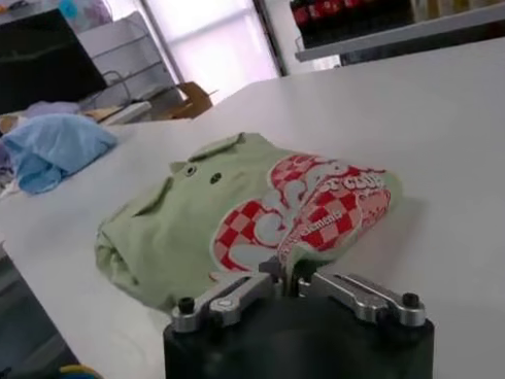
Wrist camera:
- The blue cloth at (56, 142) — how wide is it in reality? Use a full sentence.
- Side to side, the width of the blue cloth at (56, 142) is about 19.0 centimeters.
